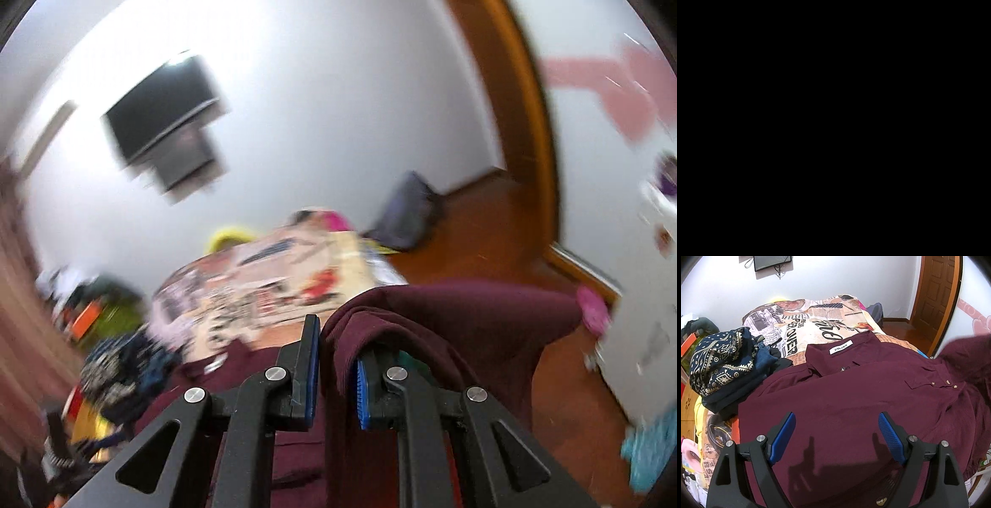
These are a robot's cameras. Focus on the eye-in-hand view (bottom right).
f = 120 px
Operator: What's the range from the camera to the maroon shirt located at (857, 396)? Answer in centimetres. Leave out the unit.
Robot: 20.4
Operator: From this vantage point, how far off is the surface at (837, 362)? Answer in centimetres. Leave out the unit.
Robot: 27.4
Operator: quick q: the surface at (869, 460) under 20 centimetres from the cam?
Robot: Yes
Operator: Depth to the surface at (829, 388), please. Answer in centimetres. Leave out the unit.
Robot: 22.7
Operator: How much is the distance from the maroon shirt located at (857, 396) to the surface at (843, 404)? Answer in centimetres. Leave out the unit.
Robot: 2.7
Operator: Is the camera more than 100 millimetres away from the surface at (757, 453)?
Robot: No
